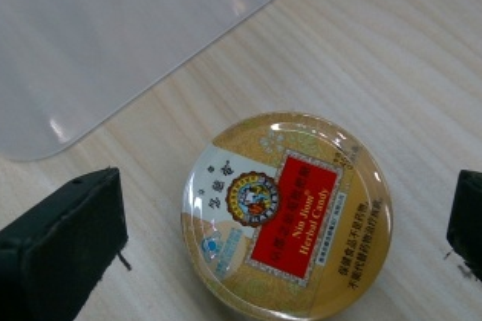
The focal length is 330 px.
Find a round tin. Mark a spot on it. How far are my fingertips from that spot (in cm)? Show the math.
Where the fingertips would meet: at (281, 178), depth ~ 11.2 cm
Round tin: at (285, 214), depth ~ 10.9 cm
Forward = object depth - fingertip depth = 10.9 - 11.2 = -0.3 cm
Right of the fingertips ~ 0.1 cm
Down from the fingertips ~ 1.2 cm
Distance = sqrt(forward**2 + right**2 + down**2) = sqrt((-0.3)**2 + 0.1**2 + 1.2**2) = 1.2 cm
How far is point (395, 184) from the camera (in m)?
0.135
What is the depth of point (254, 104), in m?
0.144
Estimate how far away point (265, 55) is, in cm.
15.1
